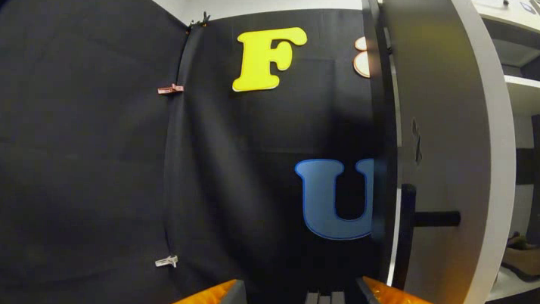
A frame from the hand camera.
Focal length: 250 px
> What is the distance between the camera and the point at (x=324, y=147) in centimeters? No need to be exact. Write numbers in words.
Eighty-three centimetres.
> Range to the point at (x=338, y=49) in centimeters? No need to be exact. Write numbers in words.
Eighty-five centimetres.
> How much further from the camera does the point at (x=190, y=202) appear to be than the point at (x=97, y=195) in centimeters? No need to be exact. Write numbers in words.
Twenty-eight centimetres.
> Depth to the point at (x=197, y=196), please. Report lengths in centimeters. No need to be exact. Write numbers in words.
Eighty-four centimetres.
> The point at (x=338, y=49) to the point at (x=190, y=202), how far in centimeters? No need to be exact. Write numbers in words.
Eighty-six centimetres.
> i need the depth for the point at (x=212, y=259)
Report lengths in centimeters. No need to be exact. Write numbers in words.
Eighty-one centimetres.
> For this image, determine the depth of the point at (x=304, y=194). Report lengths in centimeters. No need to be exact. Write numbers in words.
Eighty-three centimetres.
